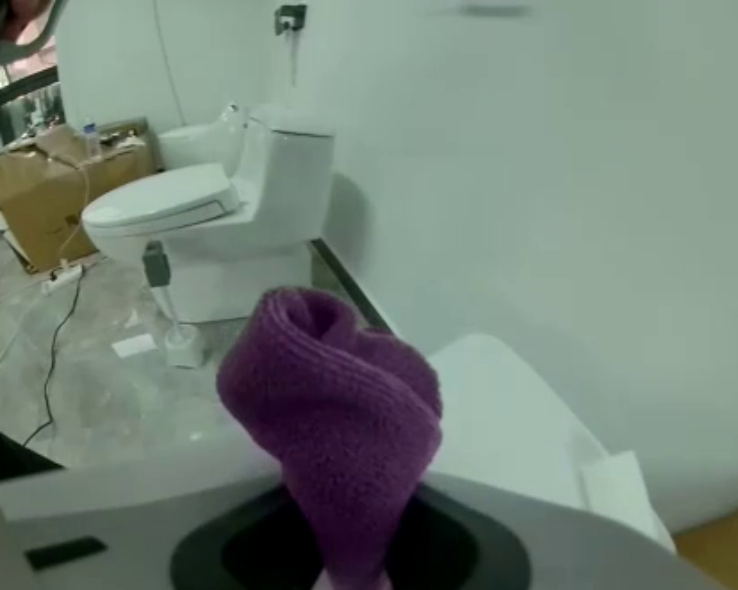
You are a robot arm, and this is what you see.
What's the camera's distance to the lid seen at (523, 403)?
251 mm
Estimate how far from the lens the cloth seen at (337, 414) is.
70 mm
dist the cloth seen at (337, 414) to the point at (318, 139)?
720 mm
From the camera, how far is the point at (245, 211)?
688 mm
